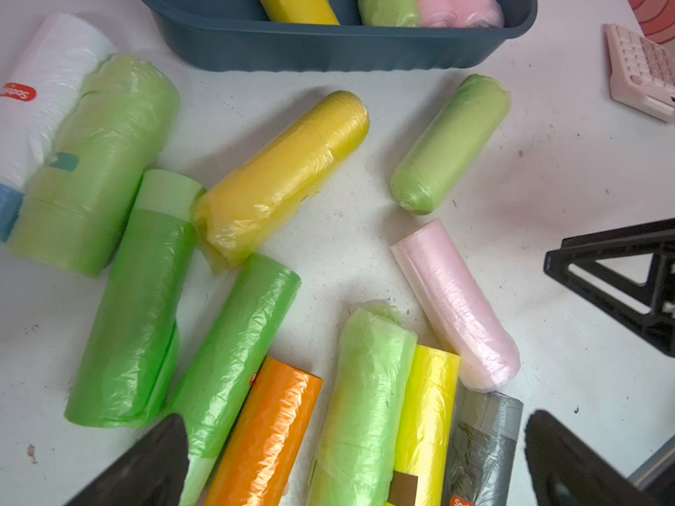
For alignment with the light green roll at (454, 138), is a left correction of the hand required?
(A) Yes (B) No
B
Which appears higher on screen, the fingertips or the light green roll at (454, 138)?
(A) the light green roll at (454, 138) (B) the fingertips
A
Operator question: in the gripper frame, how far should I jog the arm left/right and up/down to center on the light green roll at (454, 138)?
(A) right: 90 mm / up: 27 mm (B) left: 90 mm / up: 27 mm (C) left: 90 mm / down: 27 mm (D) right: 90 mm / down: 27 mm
A
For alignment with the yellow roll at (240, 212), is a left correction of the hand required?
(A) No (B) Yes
B
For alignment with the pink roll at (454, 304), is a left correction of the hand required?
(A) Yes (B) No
B
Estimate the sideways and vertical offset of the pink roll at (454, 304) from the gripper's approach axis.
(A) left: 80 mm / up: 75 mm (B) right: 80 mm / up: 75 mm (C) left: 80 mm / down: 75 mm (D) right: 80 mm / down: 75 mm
D
